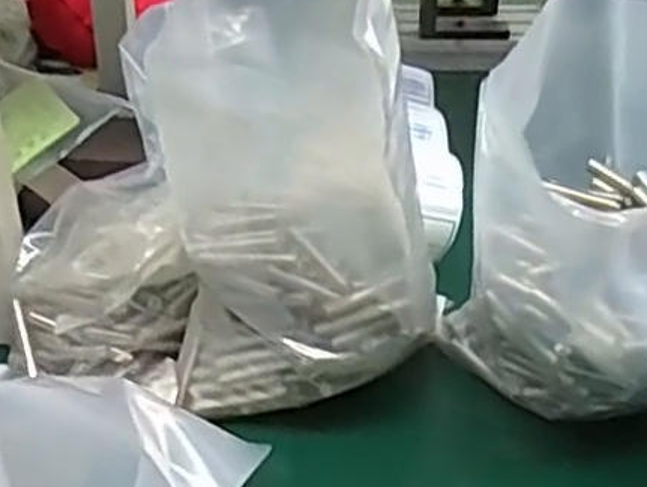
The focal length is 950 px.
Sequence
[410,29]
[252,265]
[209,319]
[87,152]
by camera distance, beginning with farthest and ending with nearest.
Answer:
[410,29], [87,152], [209,319], [252,265]

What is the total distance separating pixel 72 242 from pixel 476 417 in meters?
0.239

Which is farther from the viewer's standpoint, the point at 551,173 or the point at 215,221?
the point at 551,173

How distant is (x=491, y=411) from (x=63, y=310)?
0.238 metres

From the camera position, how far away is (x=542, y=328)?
435 millimetres

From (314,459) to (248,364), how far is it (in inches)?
3.04

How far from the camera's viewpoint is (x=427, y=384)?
530 mm

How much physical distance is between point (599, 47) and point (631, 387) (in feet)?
0.532

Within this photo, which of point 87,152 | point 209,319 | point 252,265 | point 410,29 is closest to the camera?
point 252,265

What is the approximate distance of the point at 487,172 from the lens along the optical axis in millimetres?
433

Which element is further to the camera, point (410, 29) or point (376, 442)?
point (410, 29)

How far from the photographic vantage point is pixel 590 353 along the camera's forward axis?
1.386 feet

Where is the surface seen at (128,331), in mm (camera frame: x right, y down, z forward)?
(-105, 47, 509)

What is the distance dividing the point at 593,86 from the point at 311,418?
226mm

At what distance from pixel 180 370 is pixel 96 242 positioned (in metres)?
0.084

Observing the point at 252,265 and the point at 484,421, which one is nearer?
the point at 252,265

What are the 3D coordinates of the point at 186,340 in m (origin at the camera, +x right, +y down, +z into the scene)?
(-0.071, 0.051, 0.498)

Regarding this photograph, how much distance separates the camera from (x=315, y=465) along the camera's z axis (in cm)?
51.6

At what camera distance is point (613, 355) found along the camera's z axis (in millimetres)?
419

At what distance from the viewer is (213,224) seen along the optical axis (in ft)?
1.500

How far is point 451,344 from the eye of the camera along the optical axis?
1.720 feet

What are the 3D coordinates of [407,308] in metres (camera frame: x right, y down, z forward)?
(0.040, 0.031, 0.454)

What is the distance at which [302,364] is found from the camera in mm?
458
